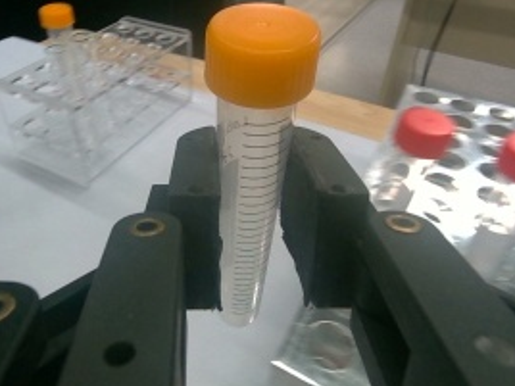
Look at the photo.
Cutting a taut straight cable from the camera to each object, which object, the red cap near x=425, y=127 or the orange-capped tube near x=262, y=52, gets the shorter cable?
The orange-capped tube
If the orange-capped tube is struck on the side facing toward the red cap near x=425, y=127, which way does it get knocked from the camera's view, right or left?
Left
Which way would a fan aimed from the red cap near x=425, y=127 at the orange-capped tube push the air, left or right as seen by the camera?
Left
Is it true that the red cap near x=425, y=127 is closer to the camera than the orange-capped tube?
No
